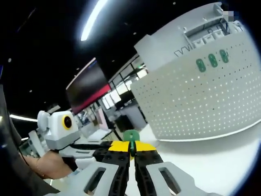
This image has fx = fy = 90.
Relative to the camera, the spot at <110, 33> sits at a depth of 1.819 meters.
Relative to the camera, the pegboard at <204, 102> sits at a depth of 0.232 meters.
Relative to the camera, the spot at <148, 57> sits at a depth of 2.658 meters.
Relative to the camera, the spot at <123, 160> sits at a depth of 0.063 meters.
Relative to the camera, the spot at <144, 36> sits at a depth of 2.399 meters.
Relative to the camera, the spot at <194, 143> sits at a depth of 0.289 meters.
